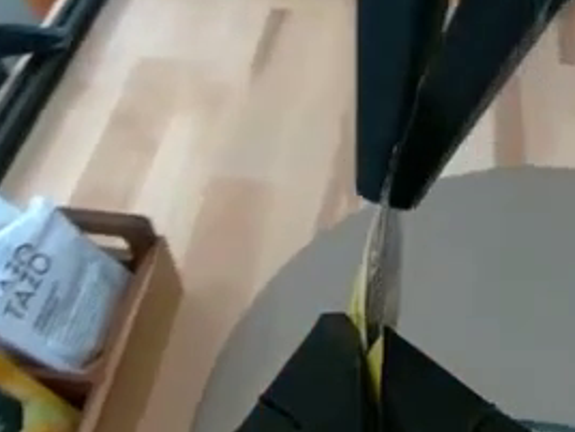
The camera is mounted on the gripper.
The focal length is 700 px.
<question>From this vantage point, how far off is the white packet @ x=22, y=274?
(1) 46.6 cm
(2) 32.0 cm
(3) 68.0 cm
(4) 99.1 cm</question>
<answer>(2) 32.0 cm</answer>
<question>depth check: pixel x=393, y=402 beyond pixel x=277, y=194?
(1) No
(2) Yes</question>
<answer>(1) No</answer>
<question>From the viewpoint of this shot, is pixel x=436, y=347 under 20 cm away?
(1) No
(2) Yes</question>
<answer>(1) No</answer>
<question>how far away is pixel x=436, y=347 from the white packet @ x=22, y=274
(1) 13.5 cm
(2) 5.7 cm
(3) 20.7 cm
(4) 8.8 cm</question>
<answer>(3) 20.7 cm</answer>
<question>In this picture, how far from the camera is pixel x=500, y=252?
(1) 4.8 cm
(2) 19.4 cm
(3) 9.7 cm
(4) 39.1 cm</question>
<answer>(4) 39.1 cm</answer>
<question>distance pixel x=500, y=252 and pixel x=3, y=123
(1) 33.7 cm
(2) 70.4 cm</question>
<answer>(1) 33.7 cm</answer>
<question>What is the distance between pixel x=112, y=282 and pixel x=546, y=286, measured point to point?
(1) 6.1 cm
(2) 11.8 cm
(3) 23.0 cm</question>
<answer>(3) 23.0 cm</answer>
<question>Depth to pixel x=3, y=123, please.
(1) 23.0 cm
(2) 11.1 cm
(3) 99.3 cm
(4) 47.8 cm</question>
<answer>(4) 47.8 cm</answer>
